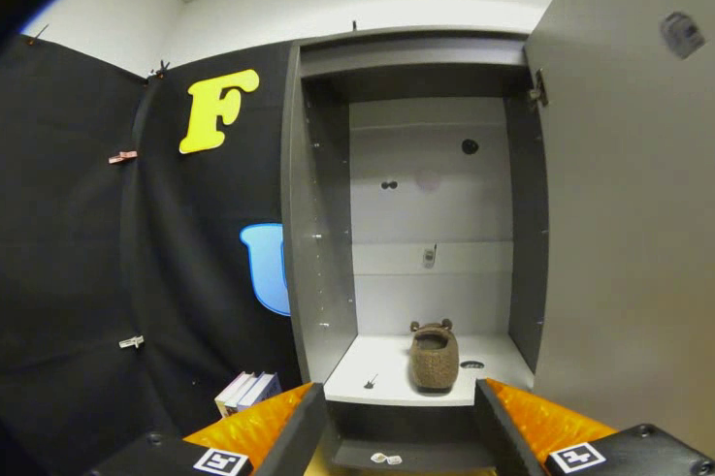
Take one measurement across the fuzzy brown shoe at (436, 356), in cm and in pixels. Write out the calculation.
Physical size ≈ 7.6 cm
Edge pixels: (409, 356), (459, 356)
Size in pixels = 459 − 409 = 50 px
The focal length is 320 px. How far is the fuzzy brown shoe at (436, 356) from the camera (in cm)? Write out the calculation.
Distance from the camera = focal length × physical size / size in pixels = 320 × 7.6 / 50 = 48.6 cm
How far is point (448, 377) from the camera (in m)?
0.441
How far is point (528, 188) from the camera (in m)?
0.522
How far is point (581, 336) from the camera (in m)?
0.311
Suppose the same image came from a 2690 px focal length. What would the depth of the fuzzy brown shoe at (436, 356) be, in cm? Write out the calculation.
Distance from the camera = focal length × physical size / size in pixels = 2690 × 7.6 / 50 = 408.9 cm
